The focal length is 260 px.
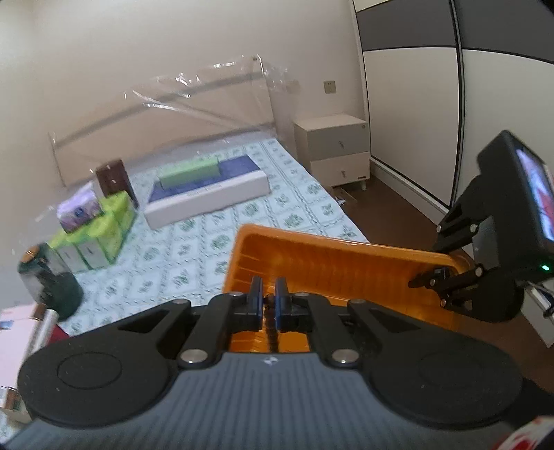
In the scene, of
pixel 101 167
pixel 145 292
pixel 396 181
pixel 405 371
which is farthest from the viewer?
pixel 396 181

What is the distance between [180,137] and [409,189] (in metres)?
1.43

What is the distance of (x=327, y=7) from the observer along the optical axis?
1.25 m

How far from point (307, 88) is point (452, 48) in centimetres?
99.6

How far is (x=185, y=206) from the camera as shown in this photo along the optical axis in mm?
652

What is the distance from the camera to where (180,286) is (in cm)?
46.0

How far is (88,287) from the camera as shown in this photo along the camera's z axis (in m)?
0.49

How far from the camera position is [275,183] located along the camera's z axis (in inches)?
30.05

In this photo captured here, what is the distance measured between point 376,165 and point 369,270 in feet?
5.32

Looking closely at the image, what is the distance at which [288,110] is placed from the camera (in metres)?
1.54

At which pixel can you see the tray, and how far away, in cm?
(329, 256), 28.4 cm

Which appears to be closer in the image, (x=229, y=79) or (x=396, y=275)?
(x=396, y=275)

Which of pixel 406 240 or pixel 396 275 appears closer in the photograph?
pixel 396 275

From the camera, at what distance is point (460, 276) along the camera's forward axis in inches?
6.87

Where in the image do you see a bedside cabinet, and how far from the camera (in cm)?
(335, 149), 143.7 cm

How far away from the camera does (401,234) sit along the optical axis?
1.22 meters

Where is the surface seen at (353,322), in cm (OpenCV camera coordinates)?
(3.0, 3.6, 8.4)

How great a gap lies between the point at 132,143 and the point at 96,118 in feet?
1.10

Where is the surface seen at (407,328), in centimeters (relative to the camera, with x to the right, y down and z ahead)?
(4.5, 3.6, 7.0)
